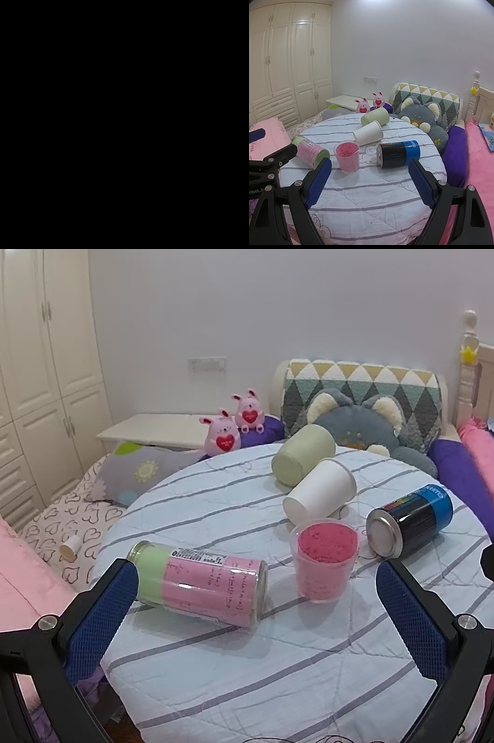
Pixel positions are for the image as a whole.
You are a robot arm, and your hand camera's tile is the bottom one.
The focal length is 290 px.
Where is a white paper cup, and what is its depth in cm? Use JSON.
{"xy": [321, 495], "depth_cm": 36.2}
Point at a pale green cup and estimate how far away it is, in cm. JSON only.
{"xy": [302, 454], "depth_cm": 45.1}
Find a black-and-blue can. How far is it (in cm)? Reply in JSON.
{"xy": [409, 520], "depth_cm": 28.8}
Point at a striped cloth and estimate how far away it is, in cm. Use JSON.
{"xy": [243, 675], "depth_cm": 20.6}
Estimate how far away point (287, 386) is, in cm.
117.1
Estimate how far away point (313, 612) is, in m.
0.263
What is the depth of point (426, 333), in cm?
96.8
